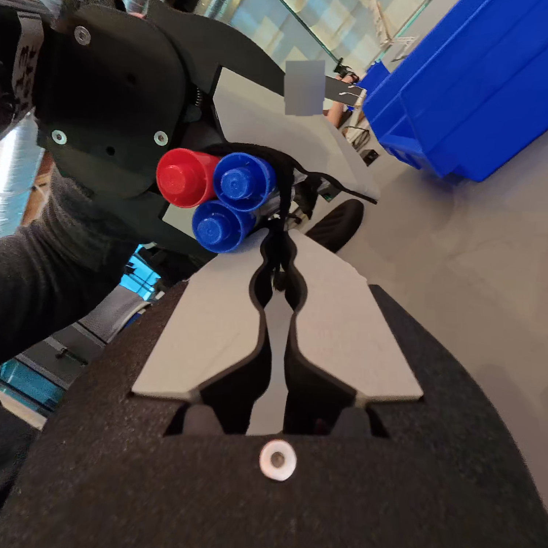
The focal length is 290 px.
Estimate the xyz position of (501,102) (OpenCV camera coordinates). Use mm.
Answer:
(163, -124, 204)

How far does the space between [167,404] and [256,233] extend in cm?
7.1

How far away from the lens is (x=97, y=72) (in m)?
0.113

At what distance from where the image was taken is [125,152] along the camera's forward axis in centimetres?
12.7

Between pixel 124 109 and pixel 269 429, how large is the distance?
240 mm

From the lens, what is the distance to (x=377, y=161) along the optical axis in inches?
21.68

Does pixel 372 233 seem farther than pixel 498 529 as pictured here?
Yes

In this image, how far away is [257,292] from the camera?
0.094 metres

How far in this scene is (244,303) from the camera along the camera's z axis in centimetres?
8.6

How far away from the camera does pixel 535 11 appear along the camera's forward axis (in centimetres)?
17.6

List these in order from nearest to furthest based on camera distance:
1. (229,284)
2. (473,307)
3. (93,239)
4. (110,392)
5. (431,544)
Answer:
(431,544), (110,392), (229,284), (473,307), (93,239)

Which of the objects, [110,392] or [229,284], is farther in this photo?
[229,284]

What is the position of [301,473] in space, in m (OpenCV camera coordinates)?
(0.004, 0.032, 0.050)

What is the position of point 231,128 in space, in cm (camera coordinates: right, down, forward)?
(-1.8, -6.4, 12.5)

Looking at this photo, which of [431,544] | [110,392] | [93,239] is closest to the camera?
[431,544]

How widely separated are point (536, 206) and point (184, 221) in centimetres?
20.8

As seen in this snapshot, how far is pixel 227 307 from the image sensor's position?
0.085 meters

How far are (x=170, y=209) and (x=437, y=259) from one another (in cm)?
19.1

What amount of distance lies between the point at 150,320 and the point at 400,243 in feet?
0.833

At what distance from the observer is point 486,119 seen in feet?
0.687

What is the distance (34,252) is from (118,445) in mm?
400

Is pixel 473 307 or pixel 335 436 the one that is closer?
pixel 335 436

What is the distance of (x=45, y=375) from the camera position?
173.2 centimetres
